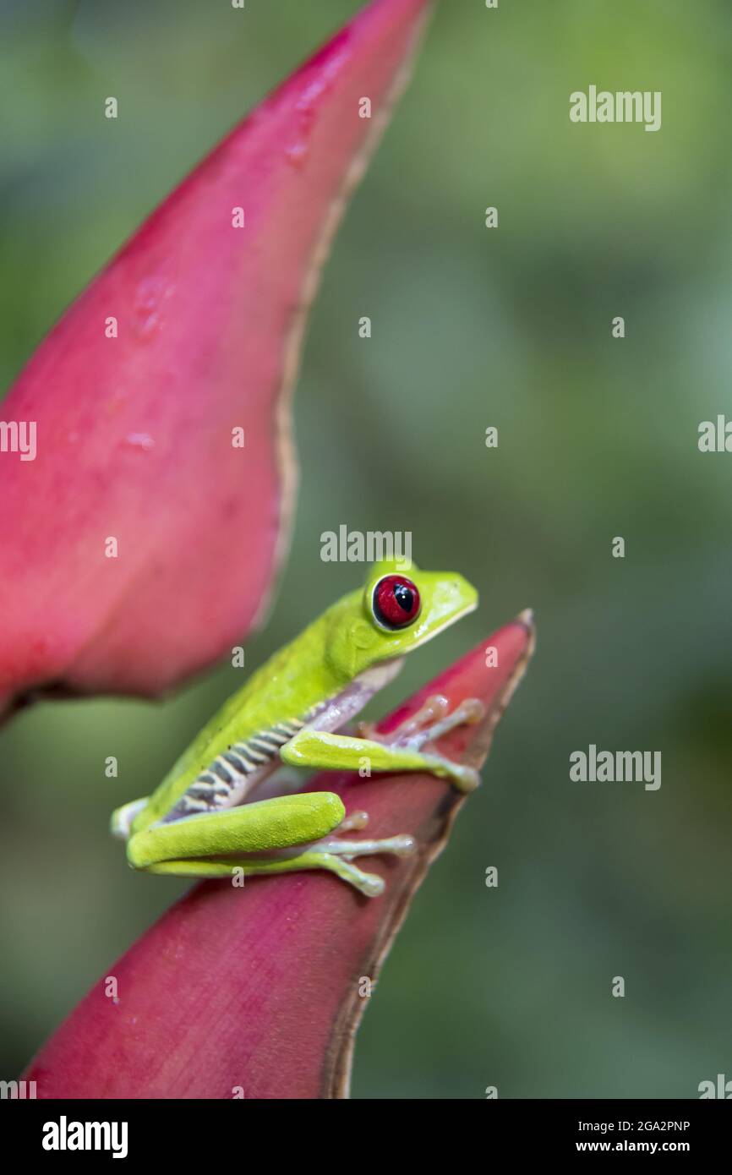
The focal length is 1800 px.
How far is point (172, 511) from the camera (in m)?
0.203
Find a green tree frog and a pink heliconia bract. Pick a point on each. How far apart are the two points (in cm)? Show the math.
Green tree frog: at (306, 738), depth ≈ 22.1 cm
Pink heliconia bract: at (277, 942), depth ≈ 19.0 cm
Difference across the image ≈ 1.9 cm
Depth difference = 22.1 - 19.0 = 3.1 cm
Straight-line distance = sqrt(difference across the image^2 + depth difference^2) = sqrt(1.9^2 + 3.1^2) = 3.6 cm
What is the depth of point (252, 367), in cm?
20.3
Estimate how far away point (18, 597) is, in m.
0.191
